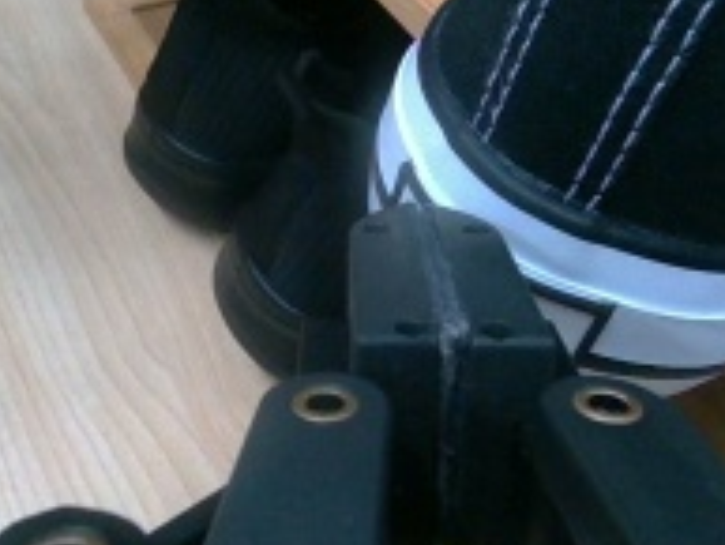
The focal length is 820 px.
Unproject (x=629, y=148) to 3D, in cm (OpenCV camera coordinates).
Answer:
(4.4, -2.1, 13.5)

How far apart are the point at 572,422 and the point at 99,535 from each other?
41 millimetres

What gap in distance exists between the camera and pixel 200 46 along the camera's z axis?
12.06 inches

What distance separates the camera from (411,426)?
0.09 metres

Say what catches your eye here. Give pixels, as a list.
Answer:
- black shoes (268, 110)

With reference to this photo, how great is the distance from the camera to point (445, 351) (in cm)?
8.3

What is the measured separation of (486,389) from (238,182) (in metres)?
0.27

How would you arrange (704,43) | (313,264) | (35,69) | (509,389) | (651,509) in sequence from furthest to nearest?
(35,69)
(313,264)
(704,43)
(509,389)
(651,509)

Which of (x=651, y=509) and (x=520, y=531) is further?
(x=520, y=531)

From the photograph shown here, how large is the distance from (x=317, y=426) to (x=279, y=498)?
0.033 feet

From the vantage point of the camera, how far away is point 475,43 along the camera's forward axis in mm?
145

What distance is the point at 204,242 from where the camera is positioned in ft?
1.22

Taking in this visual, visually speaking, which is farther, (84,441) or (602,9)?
(84,441)

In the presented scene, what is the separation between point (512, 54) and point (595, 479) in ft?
0.30

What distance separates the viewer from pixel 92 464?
30.3 centimetres

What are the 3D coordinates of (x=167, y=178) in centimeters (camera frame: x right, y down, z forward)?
(-8.3, -4.0, 34.0)

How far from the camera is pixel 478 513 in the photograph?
0.09 meters

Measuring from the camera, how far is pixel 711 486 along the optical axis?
0.214ft
